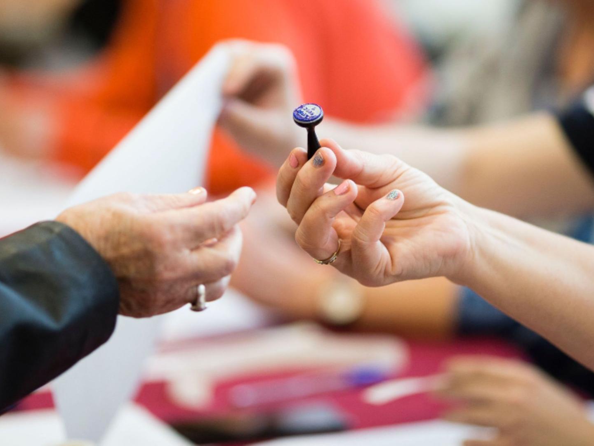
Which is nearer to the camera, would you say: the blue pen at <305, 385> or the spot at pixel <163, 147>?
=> the spot at pixel <163, 147>
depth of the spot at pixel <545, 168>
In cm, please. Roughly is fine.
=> about 92cm
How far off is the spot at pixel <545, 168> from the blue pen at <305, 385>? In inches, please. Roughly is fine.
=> about 11in
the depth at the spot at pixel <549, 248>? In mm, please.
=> about 669mm
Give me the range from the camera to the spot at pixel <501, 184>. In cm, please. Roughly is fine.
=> about 96cm
